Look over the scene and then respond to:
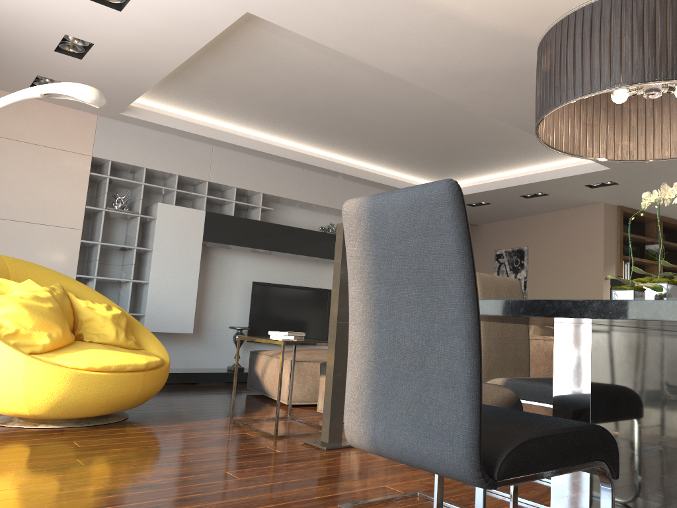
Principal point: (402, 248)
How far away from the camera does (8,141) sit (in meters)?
5.01

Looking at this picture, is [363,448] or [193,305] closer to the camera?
[363,448]

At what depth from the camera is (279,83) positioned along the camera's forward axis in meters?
4.99

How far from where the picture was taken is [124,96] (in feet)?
16.4

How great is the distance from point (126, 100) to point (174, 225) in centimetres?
136

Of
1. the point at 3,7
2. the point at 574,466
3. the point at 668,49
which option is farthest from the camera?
the point at 3,7

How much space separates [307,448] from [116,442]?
3.26ft

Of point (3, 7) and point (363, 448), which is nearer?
point (363, 448)

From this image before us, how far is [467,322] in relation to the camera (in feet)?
3.54

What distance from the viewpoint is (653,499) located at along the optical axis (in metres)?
1.76

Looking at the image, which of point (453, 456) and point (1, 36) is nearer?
point (453, 456)

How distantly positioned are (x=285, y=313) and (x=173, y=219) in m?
1.76

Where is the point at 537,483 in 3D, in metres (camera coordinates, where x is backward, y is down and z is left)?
(-2.69, 1.09, -0.62)

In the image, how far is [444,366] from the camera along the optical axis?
1.10 metres

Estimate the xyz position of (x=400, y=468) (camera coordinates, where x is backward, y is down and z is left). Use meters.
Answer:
(-2.83, 1.07, 0.01)

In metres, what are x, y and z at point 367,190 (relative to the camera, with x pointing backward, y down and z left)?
(-7.61, -0.75, 0.45)

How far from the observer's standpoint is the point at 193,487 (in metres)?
2.33

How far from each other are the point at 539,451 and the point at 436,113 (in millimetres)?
4624

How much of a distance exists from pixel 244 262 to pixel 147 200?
4.20 feet

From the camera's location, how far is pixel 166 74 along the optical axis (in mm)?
4470

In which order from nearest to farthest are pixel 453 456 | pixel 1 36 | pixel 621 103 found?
pixel 453 456, pixel 621 103, pixel 1 36

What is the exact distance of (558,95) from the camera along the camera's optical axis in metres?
1.88

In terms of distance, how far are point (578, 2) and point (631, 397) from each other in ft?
7.69
